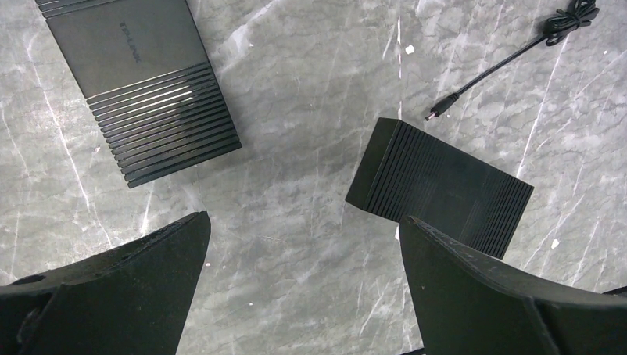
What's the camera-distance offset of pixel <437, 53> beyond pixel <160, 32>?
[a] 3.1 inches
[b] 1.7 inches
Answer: a
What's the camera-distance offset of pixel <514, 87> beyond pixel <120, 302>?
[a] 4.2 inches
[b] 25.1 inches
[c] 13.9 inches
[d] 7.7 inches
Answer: d
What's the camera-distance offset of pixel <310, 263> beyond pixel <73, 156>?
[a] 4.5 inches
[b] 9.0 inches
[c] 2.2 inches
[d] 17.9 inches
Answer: c
